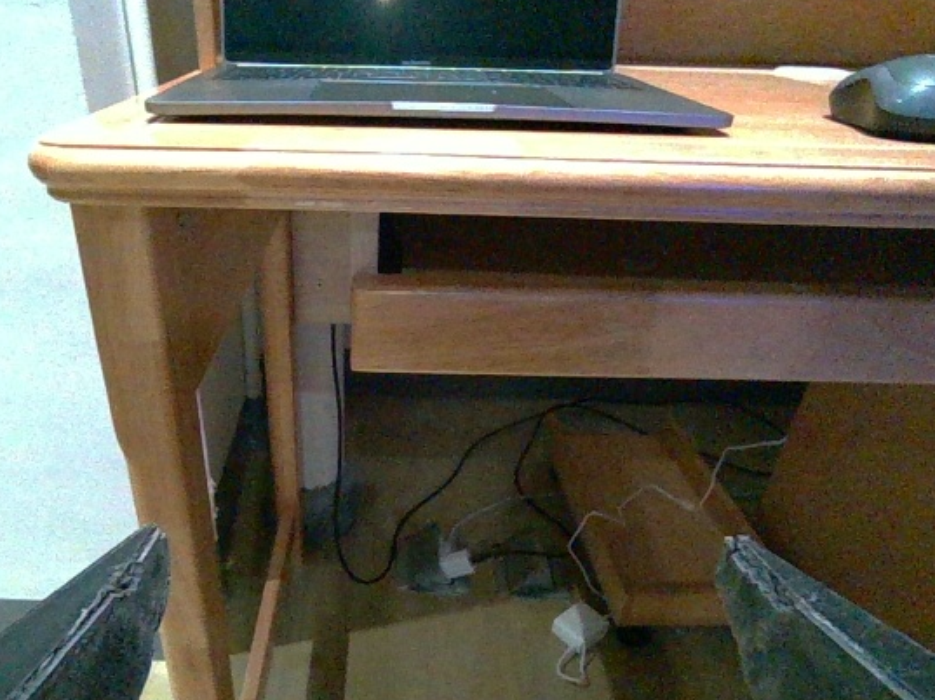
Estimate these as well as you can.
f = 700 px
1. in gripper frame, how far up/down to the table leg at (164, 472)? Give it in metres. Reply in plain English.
The up/down move of the end effector in its own frame that lines it up with the table leg at (164, 472) is 0.160 metres down.
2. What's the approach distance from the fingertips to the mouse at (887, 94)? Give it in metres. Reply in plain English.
In the gripper's forward direction, the gap from the tips to the mouse at (887, 94) measures 0.317 metres.
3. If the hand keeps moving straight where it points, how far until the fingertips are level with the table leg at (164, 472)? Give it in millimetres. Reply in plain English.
The fingertips would draw level with the table leg at (164, 472) after a forward move of 251 millimetres.
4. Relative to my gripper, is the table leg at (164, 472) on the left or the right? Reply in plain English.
The side of the gripper that the table leg at (164, 472) is on is the left.
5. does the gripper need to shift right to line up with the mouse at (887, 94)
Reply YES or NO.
YES
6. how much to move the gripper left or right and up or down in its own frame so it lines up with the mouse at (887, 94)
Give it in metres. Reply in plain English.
In the end effector's frame, pointing the fingers straight at the mouse at (887, 94) calls for a shift of 0.256 metres right and 0.033 metres up.
